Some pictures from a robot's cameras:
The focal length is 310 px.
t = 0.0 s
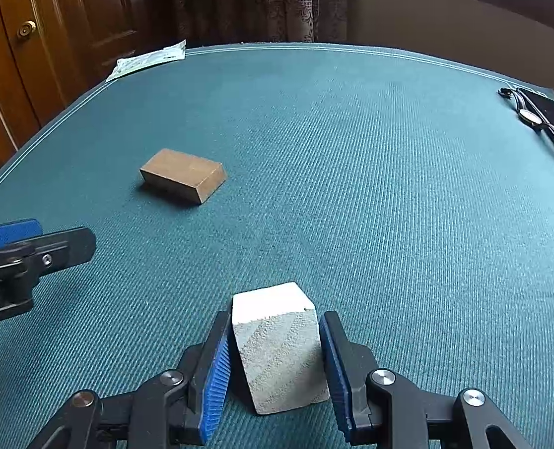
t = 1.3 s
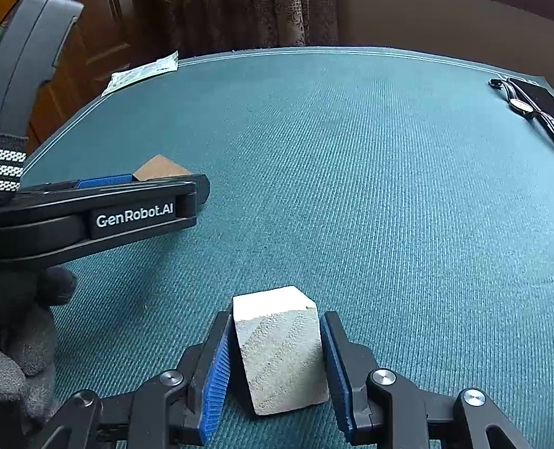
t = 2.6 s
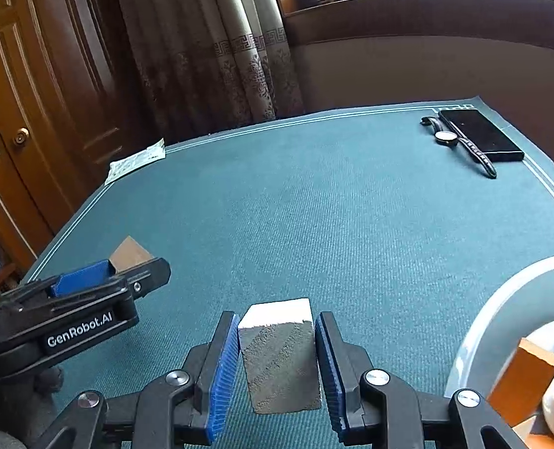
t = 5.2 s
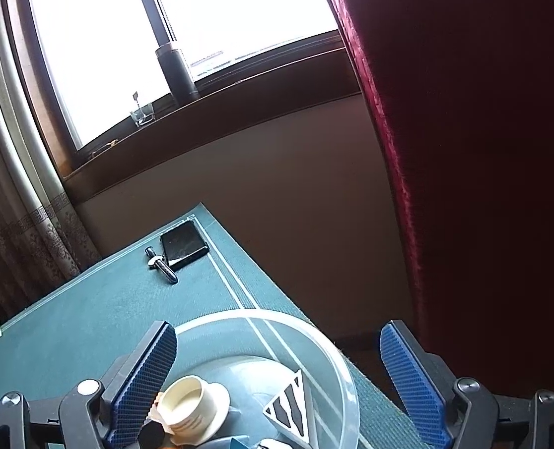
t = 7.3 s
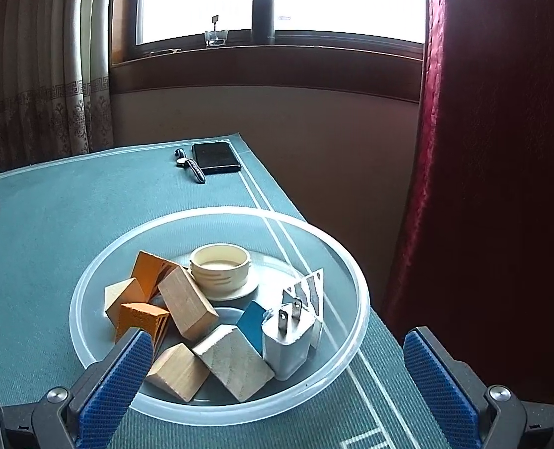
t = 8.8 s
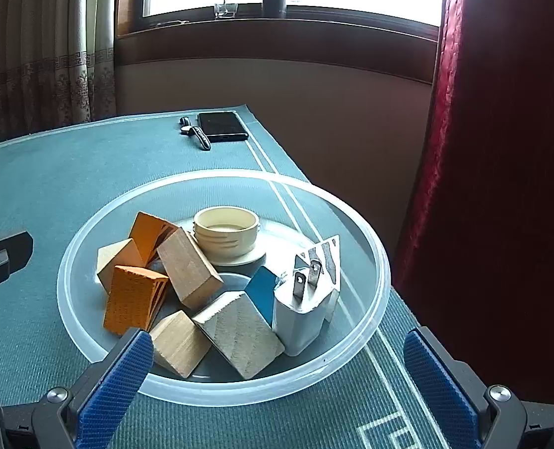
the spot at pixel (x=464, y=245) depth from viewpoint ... 47 cm
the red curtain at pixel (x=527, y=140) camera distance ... 34 cm
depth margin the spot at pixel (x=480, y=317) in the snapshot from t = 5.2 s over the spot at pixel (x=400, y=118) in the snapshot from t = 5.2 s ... 7 cm
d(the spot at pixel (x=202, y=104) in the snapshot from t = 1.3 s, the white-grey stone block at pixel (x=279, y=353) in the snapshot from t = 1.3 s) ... 29 cm
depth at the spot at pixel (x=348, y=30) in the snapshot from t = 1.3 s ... 72 cm
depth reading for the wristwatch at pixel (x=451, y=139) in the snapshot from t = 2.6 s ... 34 cm
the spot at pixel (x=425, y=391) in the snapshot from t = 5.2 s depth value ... 7 cm
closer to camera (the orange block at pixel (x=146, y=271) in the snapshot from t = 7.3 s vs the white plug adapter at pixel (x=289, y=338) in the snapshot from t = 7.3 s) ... the white plug adapter
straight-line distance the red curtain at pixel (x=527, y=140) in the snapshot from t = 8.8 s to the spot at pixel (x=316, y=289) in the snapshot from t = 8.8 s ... 44 cm
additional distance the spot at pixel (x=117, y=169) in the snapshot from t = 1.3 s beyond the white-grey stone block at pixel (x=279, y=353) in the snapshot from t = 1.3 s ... 15 cm
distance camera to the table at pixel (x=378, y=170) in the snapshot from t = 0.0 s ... 20 cm
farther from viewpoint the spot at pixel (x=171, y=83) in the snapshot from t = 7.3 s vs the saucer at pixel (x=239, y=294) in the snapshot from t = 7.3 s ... the spot at pixel (x=171, y=83) in the snapshot from t = 7.3 s
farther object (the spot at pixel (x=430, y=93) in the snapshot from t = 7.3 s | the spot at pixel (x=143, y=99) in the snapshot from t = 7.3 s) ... the spot at pixel (x=143, y=99) in the snapshot from t = 7.3 s
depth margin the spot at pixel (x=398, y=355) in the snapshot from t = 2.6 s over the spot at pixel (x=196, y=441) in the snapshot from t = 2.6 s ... 10 cm
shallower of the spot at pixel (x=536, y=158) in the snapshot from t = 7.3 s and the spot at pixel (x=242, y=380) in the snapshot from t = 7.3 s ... the spot at pixel (x=242, y=380) in the snapshot from t = 7.3 s
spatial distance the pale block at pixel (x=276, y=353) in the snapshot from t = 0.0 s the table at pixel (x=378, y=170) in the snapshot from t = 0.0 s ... 14 cm
